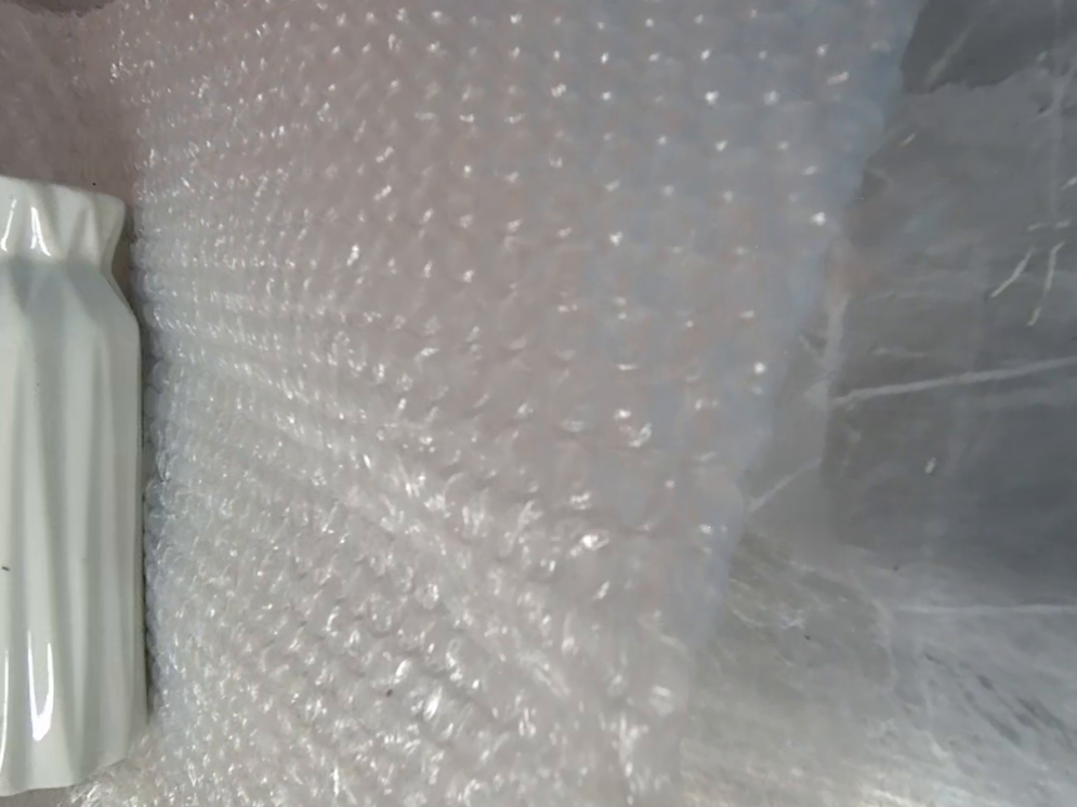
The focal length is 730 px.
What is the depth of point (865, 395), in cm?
13.6
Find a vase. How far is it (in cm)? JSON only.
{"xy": [24, 320], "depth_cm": 21.1}
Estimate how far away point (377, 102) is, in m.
0.177
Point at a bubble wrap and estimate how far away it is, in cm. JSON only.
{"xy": [478, 171], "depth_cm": 16.0}
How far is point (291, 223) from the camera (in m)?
0.198
